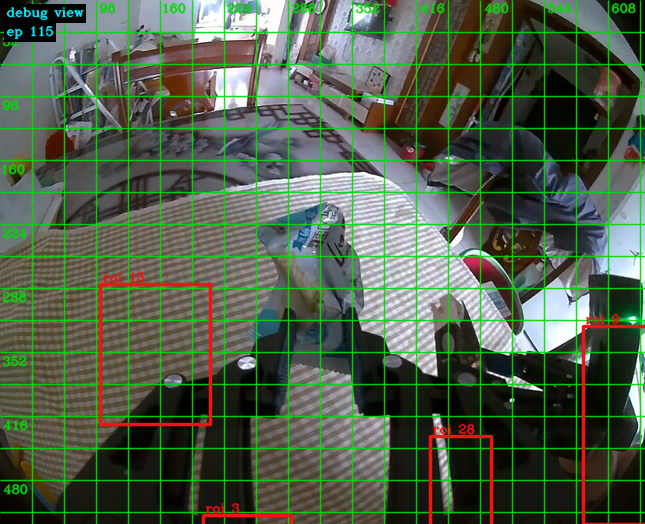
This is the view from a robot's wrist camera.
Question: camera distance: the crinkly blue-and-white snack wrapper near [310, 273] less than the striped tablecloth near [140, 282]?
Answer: Yes

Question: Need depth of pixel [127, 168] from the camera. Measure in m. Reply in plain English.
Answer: From the lens, pixel [127, 168] is about 0.340 m away.

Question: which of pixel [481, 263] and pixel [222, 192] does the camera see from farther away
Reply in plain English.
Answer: Of pixel [481, 263] and pixel [222, 192], the more distant from the viewpoint is pixel [481, 263].

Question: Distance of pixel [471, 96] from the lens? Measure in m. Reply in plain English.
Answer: The z-distance from the camera to pixel [471, 96] is 1.578 m.

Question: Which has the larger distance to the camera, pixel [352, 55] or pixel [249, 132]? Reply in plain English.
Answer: Checking pixel [352, 55] against pixel [249, 132], the farther from the camera turns out to be pixel [352, 55].

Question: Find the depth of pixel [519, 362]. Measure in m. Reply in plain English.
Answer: The distance from the camera to pixel [519, 362] is 0.142 m.

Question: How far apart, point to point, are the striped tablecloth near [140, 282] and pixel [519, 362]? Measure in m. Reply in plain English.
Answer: The estimated distance from pixel [519, 362] to the striped tablecloth near [140, 282] is 0.390 m.

